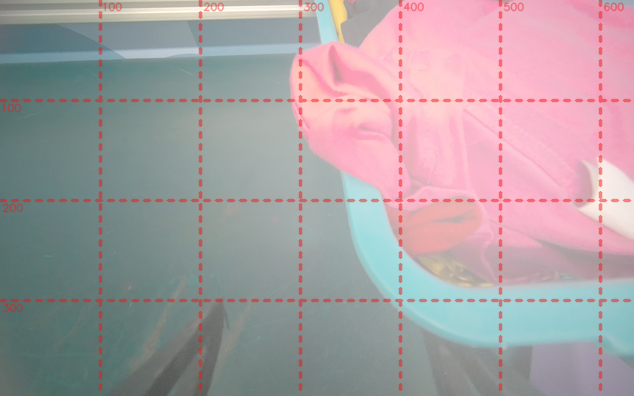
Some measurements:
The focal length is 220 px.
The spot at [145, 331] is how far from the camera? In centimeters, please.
Somewhere near 15 centimeters.

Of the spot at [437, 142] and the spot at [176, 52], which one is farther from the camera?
The spot at [176, 52] is the farther one.

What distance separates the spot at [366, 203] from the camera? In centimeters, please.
Approximately 8 centimeters.

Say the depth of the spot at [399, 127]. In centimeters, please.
9 centimeters, roughly.

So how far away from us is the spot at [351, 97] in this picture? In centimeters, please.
About 9 centimeters from the camera.

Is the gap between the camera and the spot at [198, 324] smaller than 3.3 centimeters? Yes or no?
no

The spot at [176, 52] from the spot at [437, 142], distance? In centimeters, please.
It's about 41 centimeters.

